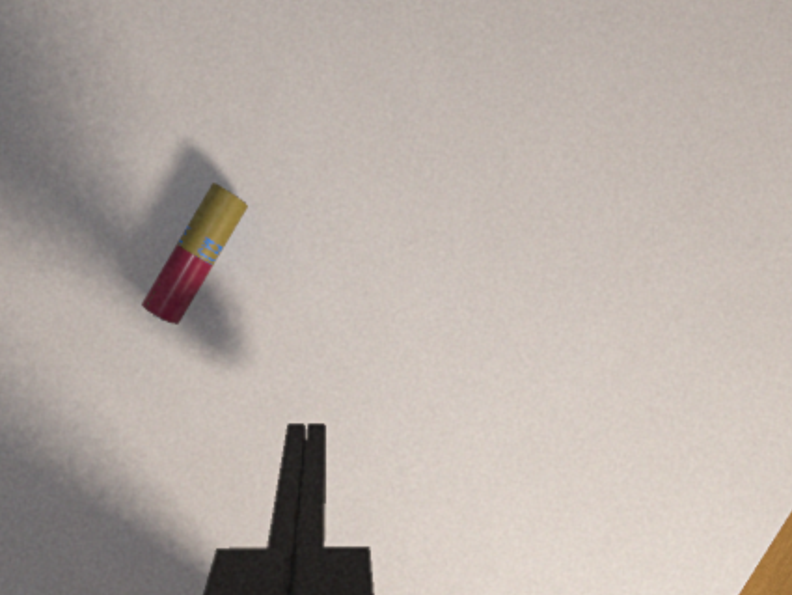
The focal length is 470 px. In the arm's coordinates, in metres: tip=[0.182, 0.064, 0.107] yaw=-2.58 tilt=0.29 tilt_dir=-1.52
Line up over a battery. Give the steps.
Battery: pixel (194, 254)
Going straight down, the gripper lands at: (300, 418)
Offset right in the picture ~ -0.036 m
Offset up in the picture ~ 0.065 m
Picture right, in the arm's axes = (cos(yaw), sin(yaw)) = (cos(-2.58), sin(-2.58)) = (-0.846, -0.533)
Picture up, in the arm's axes = (-sin(yaw), cos(yaw)) = (0.533, -0.846)
Move = offset right * picture right + offset up * picture up = -0.036 * (-0.846, -0.533) + 0.065 * (0.533, -0.846) = (0.065, -0.036) m
Goal = tip + move = (0.182, 0.064) + (0.065, -0.036) = (0.247, 0.028) m
Length of the move = sqrt(0.065**2 + (-0.036)**2) = 0.074 m
Lined up before moving (within 0.02 m)? 0.074 >= 0.02, so no
